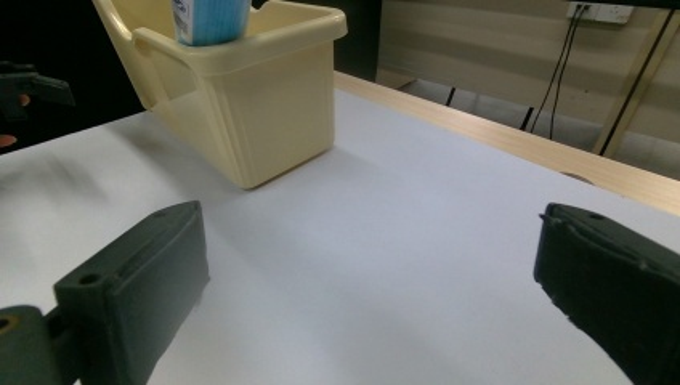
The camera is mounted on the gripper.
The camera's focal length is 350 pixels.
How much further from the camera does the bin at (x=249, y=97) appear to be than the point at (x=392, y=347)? It's 82 millimeters deeper.
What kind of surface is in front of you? It is a flat white tabletop with a light wood-coloured edge.
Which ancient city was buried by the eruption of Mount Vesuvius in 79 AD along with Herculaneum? Pompeii was buried along with Herculaneum in that eruption.
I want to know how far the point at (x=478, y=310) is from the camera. The depth is 250 millimeters.
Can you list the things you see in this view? I can see a cream plastic bin with a blue and white package in it, a white-covered table, dark gripper fingers, and black cables by a wall outlet.
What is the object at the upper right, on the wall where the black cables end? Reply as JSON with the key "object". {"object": "power outlet"}
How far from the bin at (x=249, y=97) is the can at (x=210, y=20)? Somewhere around 71 millimeters.
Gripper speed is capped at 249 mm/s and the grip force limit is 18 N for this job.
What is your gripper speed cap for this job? The gripper speed cap is 249 mm/s.
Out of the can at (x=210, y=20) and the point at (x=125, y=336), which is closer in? The point at (x=125, y=336).
